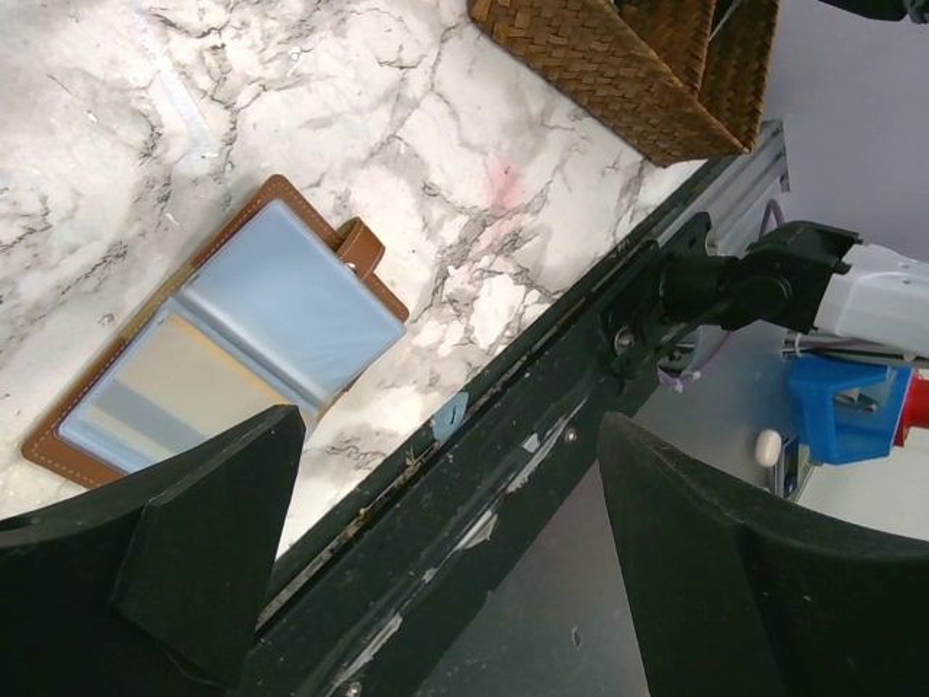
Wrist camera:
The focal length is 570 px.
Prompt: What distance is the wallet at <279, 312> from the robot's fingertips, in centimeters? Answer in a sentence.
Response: The fingertips are 15.0 centimeters from the wallet at <279, 312>.

